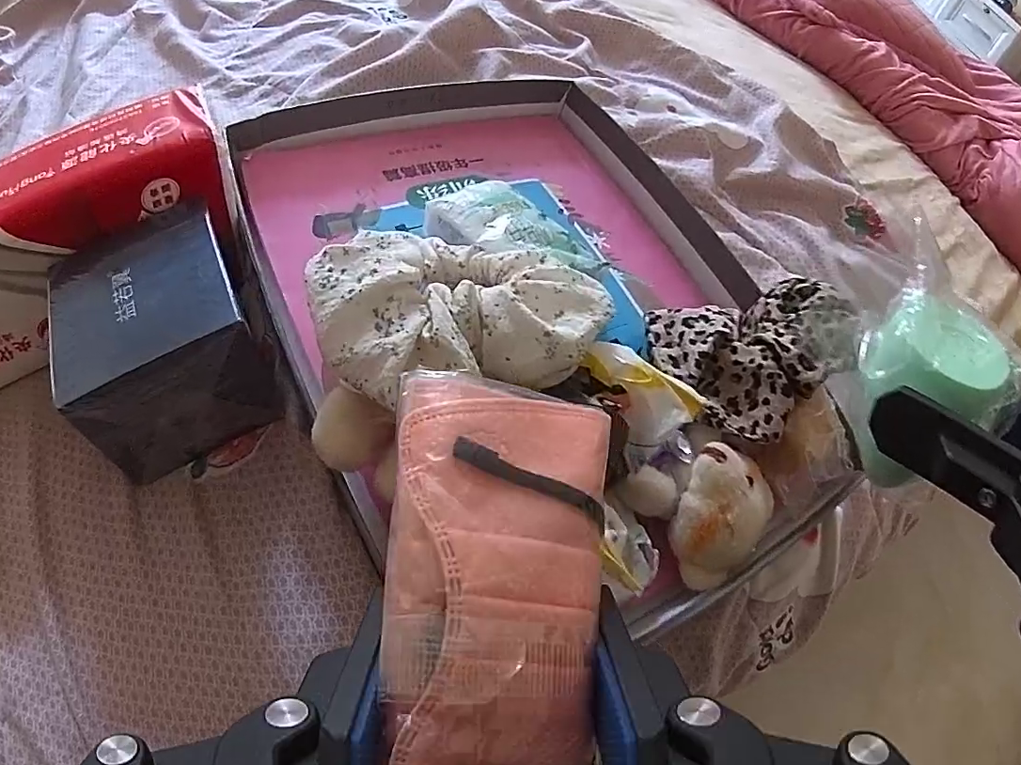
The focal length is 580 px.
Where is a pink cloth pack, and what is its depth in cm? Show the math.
Pixel: (493, 554)
Edge pixels: (382, 623), (594, 646)
Size in the image = √((594 - 382)² + (646 - 623)²) = 213 px
Physical size ≈ 3.6 cm
Distance from the camera = focal length · physical size / size in the image = 580 · 3.6 / 213 = 9.8 cm
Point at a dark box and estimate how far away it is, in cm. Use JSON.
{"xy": [164, 376], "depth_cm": 17.0}
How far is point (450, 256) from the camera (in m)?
0.199
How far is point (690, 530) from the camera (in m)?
0.207
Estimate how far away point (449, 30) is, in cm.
34.1
